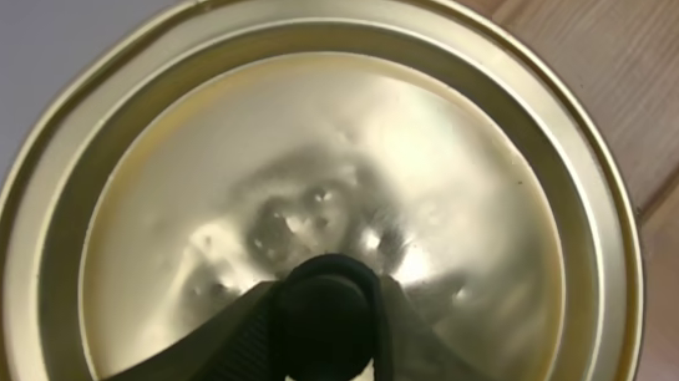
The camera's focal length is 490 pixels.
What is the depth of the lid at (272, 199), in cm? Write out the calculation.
Real size ≈ 16.2 cm
Opposite edges: (6, 183), (633, 222)
Size in pixels = √((633 − 6)² + (222 − 183)²) = 628 px
Depth = focal length × real size / size in pixels = 490 × 16.2 / 628 = 12.6 cm
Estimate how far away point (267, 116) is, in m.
0.134
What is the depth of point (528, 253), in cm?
13.9
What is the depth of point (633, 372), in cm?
12.9
